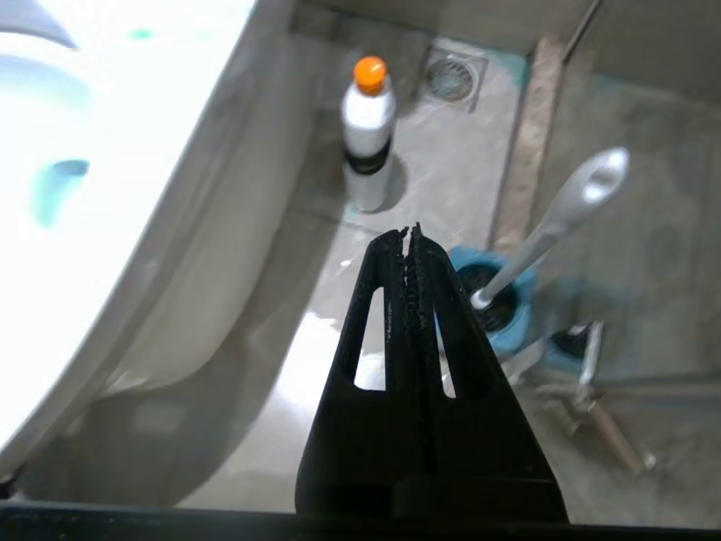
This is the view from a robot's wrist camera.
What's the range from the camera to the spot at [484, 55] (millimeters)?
about 801 millimeters
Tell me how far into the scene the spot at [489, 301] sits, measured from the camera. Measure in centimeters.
about 52.8 centimeters
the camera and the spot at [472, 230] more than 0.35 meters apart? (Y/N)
Y
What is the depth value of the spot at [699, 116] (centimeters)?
about 74.6 centimeters
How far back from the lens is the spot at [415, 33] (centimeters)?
about 81.0 centimeters
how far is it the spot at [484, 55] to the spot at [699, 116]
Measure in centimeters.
about 34.3 centimeters
